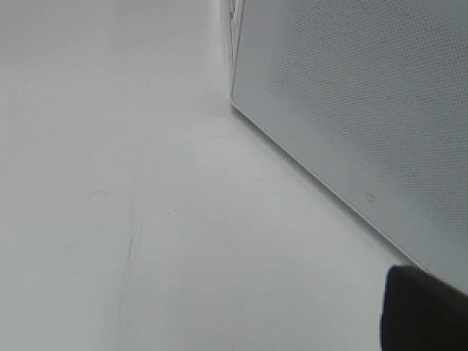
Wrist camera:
Give the lateral move that would center the gripper on the microwave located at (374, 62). In millimeters, please. Roughly is fine.
Answer: Right: 142mm.
How much reach is still needed along the approach axis to get level with the microwave? In millimeters, please. Roughly is fine.
Answer: About 268mm.
